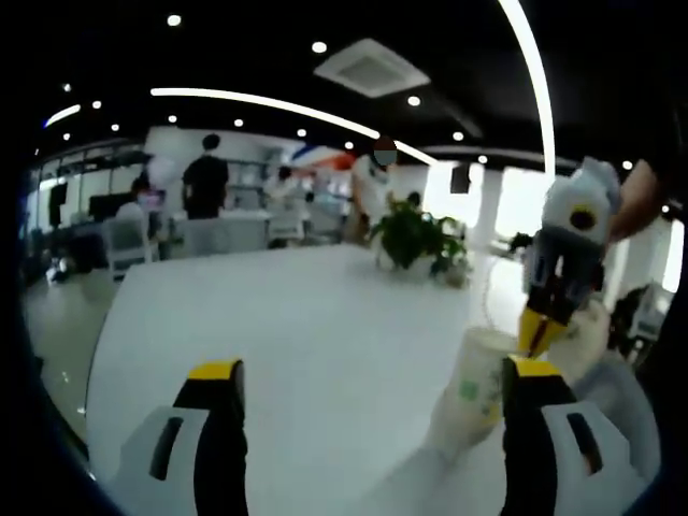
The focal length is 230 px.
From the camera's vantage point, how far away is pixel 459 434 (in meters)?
0.17

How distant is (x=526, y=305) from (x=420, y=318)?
0.43 m

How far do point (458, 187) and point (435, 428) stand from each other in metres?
2.38

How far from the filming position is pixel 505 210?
14.758 ft

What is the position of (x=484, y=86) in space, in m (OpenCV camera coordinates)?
(1.598, -2.405, 2.076)

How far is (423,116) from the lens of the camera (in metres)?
3.60

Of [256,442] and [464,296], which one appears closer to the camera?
[256,442]

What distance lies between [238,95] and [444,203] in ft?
17.19

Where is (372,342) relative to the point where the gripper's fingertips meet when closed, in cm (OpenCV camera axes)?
(1.6, 11.6, 34.4)

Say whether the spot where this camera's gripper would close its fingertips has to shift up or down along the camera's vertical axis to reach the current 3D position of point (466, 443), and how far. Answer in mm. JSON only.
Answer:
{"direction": "down", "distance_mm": 136}

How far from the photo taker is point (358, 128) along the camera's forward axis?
3858mm

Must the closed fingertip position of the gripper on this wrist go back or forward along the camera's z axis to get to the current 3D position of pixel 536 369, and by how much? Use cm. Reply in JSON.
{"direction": "back", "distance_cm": 4.4}

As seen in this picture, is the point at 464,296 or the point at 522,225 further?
the point at 522,225

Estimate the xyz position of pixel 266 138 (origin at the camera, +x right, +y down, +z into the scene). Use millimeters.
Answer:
(-2273, -2859, 4255)

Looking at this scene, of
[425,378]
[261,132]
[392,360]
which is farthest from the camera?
[261,132]

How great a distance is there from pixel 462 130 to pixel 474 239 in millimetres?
2581

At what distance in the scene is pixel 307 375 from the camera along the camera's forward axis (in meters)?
0.34

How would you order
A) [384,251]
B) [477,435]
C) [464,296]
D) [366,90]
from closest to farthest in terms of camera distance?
[477,435], [464,296], [384,251], [366,90]

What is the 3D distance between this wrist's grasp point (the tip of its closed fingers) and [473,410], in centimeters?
13.3

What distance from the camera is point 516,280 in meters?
1.13

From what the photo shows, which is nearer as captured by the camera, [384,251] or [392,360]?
[392,360]

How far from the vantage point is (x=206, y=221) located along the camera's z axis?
87.3 centimetres

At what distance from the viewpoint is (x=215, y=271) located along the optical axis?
71.8 centimetres

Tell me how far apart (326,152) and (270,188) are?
180.0cm

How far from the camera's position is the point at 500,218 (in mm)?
4615

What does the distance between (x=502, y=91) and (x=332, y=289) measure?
342.7cm

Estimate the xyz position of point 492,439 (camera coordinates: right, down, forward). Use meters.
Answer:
(0.186, 0.256, 0.222)
